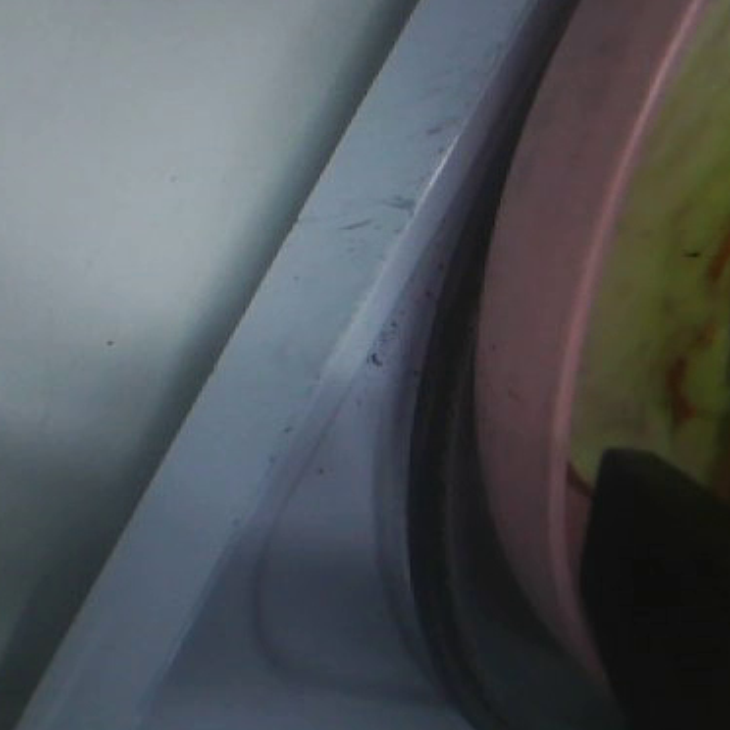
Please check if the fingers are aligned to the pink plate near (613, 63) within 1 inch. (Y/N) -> N.
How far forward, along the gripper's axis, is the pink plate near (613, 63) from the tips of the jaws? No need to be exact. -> About 5 centimetres.
